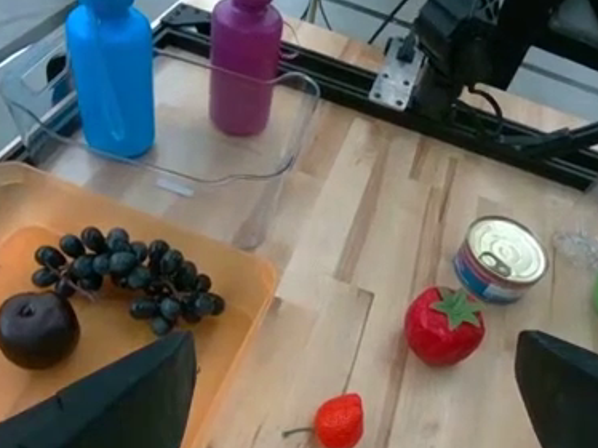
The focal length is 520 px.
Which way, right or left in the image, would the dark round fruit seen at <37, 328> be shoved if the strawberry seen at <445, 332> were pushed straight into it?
left
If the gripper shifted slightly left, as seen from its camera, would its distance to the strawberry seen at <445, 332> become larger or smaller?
larger
